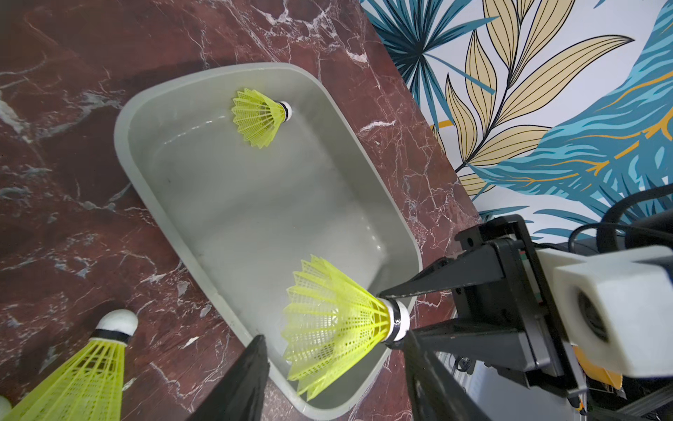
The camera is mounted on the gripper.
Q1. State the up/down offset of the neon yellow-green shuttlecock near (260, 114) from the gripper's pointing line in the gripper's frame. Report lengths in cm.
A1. up by 5.2 cm

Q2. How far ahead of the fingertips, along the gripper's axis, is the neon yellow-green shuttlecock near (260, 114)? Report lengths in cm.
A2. 26.5 cm

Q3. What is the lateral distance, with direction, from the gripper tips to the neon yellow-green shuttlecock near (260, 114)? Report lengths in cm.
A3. left by 9.8 cm

